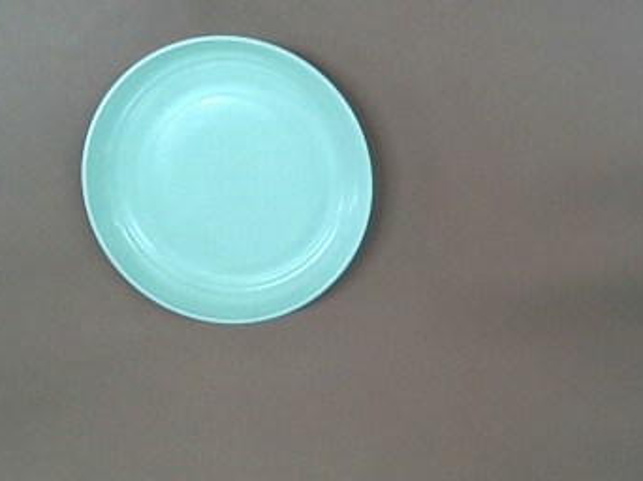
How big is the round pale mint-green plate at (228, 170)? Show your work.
True span ≈ 19.7 cm
Edges: (83, 179), (371, 179)
Span in the image = 371 - 83 = 288 px
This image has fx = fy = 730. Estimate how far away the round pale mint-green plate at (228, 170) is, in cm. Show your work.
Distance from the camera = focal length * true span / span in the image = 730 * 19.7 / 288 = 49.9 cm
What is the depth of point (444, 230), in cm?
52.8
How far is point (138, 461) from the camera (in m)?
0.579
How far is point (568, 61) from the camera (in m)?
0.498
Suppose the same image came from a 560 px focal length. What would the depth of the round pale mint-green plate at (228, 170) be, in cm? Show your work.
Distance from the camera = focal length * true span / span in the image = 560 * 19.7 / 288 = 38.3 cm
